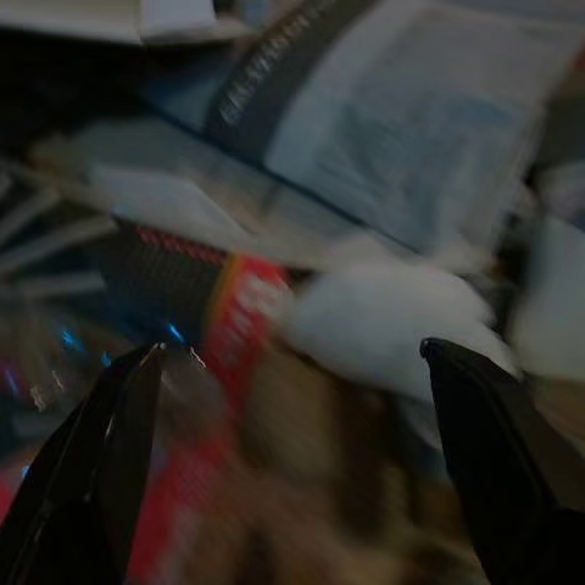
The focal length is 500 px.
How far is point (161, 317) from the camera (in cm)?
12.6
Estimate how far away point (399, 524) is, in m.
0.13
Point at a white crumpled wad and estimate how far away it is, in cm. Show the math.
Pixel: (391, 312)
Opposite edges: (383, 388), (428, 267)
Apparent span = √((428 − 383)² + (388 − 267)²) = 129 px
Real span ≈ 3.3 cm
Depth = focal length × real span ÷ apparent span = 500 × 3.3 ÷ 129 = 12.8 cm
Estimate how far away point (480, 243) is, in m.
0.14
